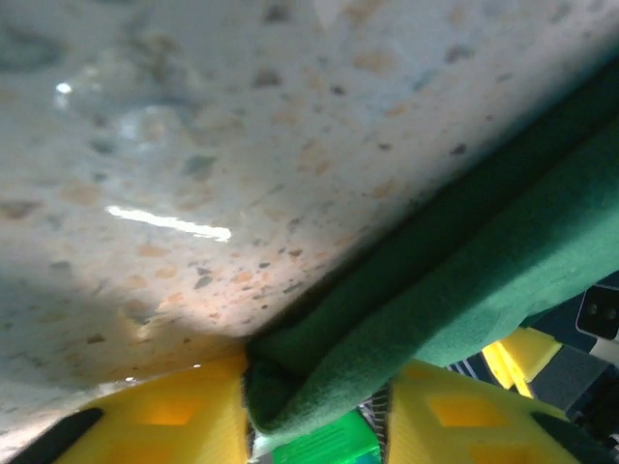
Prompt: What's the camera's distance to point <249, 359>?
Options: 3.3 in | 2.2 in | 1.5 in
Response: 3.3 in

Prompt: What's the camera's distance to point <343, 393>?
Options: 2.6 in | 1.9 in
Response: 2.6 in

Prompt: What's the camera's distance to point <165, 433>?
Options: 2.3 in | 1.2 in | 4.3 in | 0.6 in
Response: 2.3 in

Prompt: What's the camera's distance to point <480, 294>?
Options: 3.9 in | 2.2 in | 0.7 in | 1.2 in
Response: 2.2 in

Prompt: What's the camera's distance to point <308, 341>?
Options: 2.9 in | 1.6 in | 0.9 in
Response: 2.9 in

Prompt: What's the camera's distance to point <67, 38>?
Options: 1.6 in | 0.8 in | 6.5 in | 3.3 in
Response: 0.8 in

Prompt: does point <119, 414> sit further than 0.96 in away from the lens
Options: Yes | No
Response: Yes

